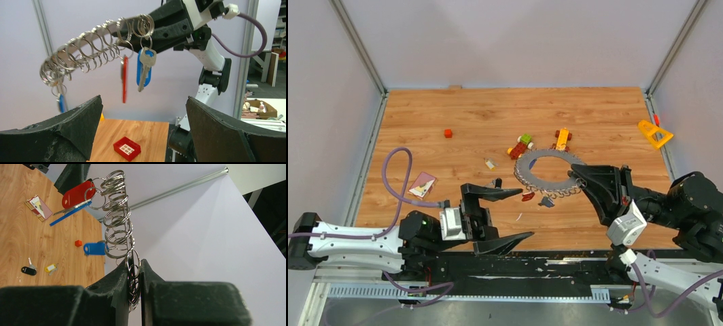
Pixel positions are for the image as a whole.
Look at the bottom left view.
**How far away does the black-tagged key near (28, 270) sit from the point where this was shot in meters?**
0.479 metres

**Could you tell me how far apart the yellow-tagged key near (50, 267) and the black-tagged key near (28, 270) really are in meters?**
0.088 metres

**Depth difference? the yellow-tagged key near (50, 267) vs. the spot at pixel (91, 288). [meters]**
0.488 metres

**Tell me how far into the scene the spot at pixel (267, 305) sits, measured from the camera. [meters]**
0.613 metres

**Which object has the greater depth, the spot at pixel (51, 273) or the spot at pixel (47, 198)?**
the spot at pixel (47, 198)

